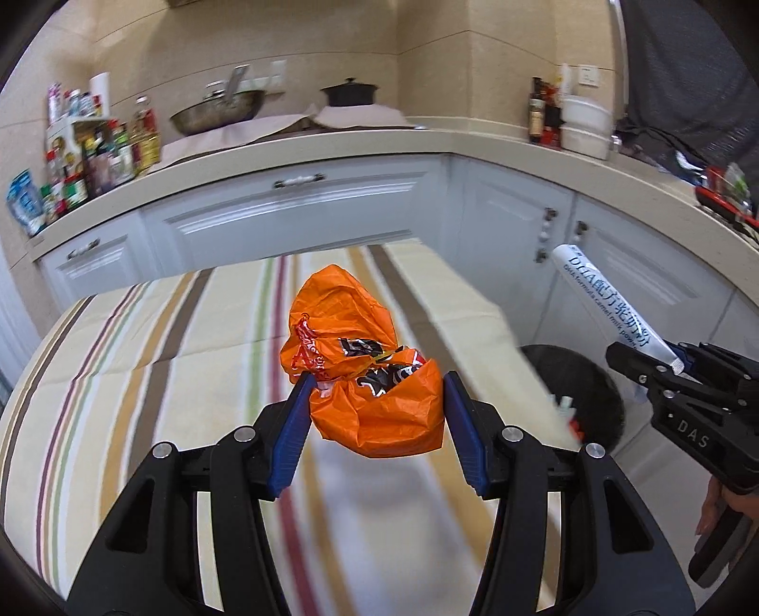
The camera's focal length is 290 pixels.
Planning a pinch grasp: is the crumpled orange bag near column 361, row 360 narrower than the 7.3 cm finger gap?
Yep.
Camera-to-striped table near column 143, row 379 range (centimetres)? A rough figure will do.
Around 23 cm.
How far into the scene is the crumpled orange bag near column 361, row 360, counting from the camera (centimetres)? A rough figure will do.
Approximately 11 cm.
